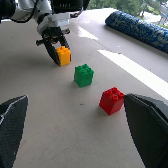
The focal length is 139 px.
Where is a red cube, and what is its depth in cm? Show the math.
Location: (111, 100)
Endpoints: (103, 109), (120, 91)
Size in the image = √((120 - 103)² + (109 - 91)²) = 25 px
Physical size ≈ 4.7 cm
Depth = focal length · physical size / size in the image = 139 · 4.7 / 25 = 26.1 cm
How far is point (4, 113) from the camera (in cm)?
6.9
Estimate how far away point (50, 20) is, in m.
0.322
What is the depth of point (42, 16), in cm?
34.2
